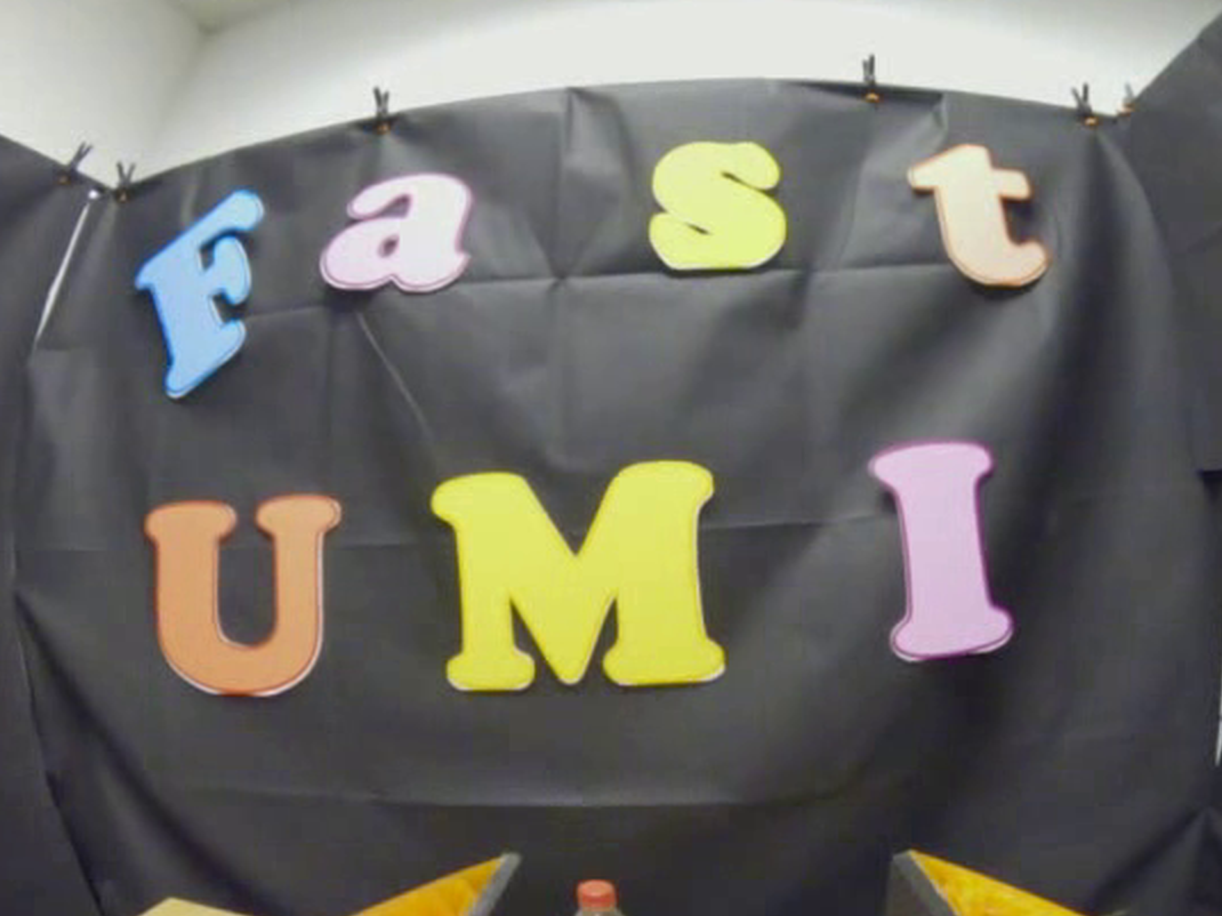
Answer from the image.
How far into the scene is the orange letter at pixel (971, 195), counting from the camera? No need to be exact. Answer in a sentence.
From where the picture was taken, the orange letter at pixel (971, 195) is about 93 cm away.
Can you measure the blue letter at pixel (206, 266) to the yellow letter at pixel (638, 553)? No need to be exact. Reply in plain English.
Straight-line distance, the blue letter at pixel (206, 266) to the yellow letter at pixel (638, 553): 91 cm.
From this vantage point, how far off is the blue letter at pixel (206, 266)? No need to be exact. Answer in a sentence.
Looking through the camera, the blue letter at pixel (206, 266) is about 90 cm away.
